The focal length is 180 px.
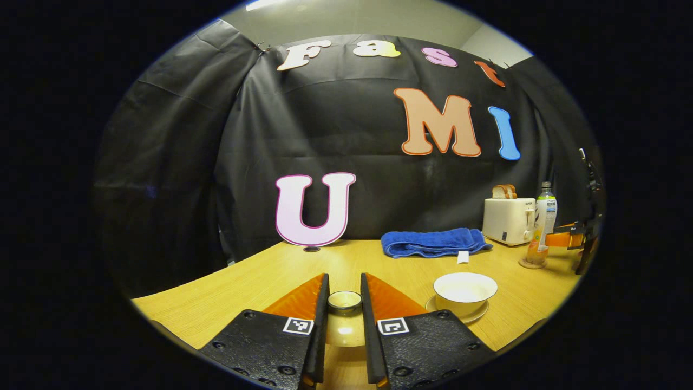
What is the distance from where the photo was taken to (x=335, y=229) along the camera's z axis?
1.730 ft

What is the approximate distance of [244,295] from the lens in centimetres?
21.9

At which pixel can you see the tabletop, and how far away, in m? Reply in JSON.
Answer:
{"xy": [260, 281], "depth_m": 0.284}

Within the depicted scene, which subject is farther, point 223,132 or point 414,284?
point 223,132

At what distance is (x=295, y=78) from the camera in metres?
0.652

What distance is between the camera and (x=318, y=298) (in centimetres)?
9.1

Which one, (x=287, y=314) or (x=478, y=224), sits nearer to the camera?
(x=287, y=314)

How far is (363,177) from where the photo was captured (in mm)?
592

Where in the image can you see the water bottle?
(543, 227)

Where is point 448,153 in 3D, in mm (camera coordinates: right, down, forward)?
(392, -190, 567)

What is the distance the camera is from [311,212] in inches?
24.24

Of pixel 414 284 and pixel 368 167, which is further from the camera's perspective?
pixel 368 167

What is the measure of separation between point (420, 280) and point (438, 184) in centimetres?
42.7

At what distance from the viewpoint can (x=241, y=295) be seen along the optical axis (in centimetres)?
21.6

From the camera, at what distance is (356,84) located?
578 millimetres

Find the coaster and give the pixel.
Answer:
(532, 266)

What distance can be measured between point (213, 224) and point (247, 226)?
20.3 centimetres

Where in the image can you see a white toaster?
(509,219)

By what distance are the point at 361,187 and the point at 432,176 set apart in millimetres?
266

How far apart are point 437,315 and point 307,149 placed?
654 mm

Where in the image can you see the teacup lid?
[345, 319]

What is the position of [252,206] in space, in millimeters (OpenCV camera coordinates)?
(-410, 45, 681)

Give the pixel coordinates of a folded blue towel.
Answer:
(433,242)
